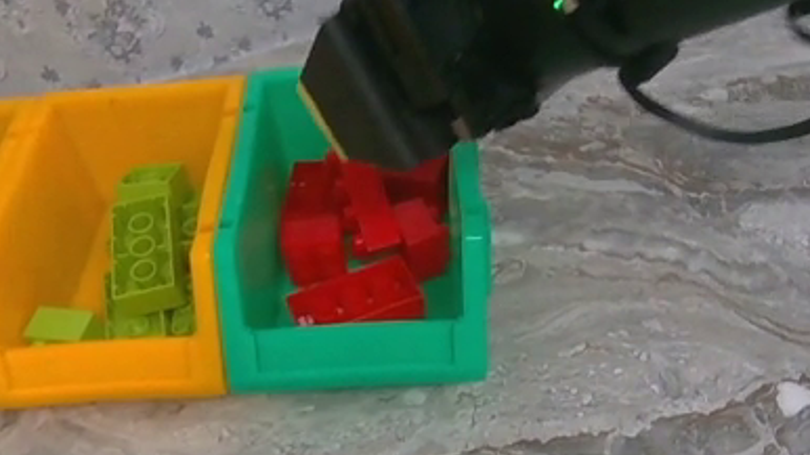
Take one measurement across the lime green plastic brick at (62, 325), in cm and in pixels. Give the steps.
Physical size ≈ 3.5 cm
Edge pixels: (30, 325), (101, 325)
Size in pixels = 101 - 30 = 71 px
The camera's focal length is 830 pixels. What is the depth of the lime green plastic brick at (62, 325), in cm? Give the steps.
Distance from the camera = focal length * physical size / size in pixels = 830 * 3.5 / 71 = 40.9 cm
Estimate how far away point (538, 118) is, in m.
0.532
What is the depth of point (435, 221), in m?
0.435
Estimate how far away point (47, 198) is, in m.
0.443
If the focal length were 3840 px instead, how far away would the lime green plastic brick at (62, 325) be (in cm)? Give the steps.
Distance from the camera = focal length * physical size / size in pixels = 3840 * 3.5 / 71 = 189.3 cm
